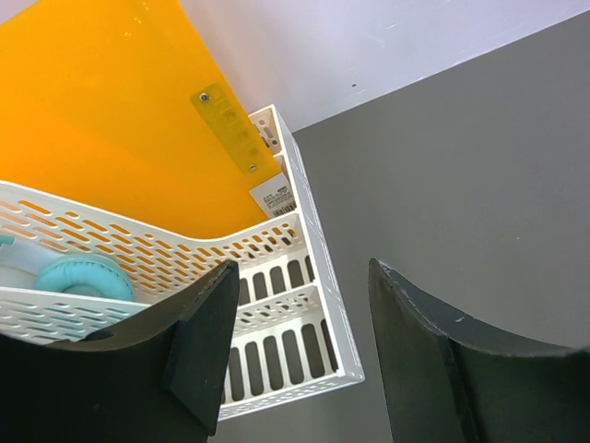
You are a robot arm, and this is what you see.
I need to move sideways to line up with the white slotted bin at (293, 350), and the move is 0.8cm to the left.
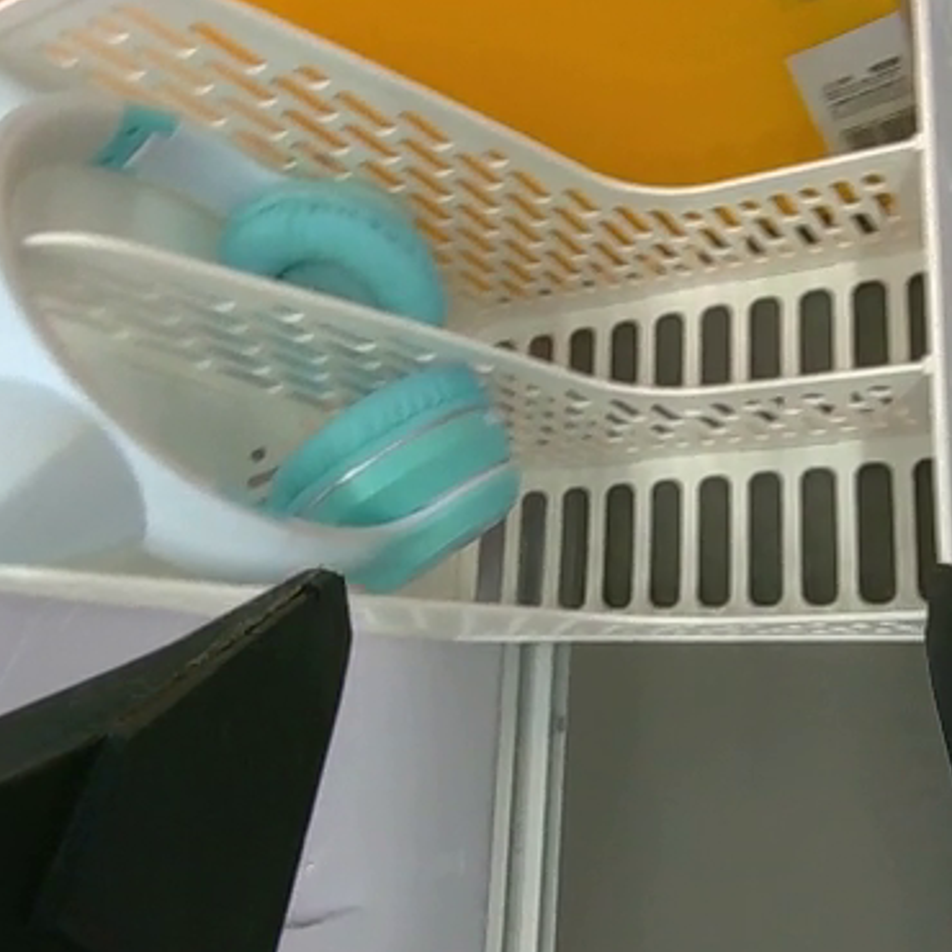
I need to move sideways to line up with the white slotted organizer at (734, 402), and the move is 3.8cm to the right.
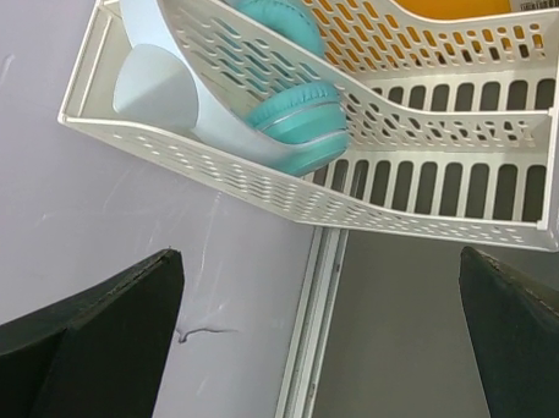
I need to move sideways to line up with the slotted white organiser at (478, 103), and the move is 14.9cm to the right.
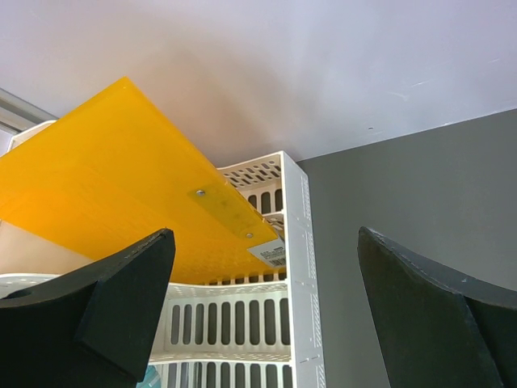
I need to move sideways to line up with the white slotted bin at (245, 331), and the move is 2.6cm to the left.
